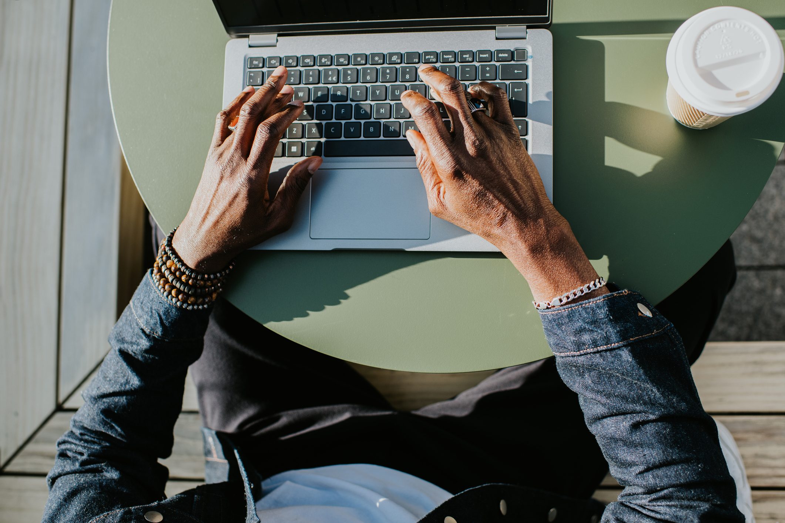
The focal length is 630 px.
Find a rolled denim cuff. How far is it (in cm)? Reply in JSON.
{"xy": [602, 323], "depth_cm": 56.2}
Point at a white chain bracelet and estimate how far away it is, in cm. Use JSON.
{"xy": [571, 295], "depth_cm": 57.5}
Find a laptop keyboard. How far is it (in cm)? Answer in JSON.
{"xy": [375, 96], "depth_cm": 63.0}
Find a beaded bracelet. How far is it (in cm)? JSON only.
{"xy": [185, 279], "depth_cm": 62.2}
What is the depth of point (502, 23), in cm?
61.4
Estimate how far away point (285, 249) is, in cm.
63.7
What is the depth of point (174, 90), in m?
0.667
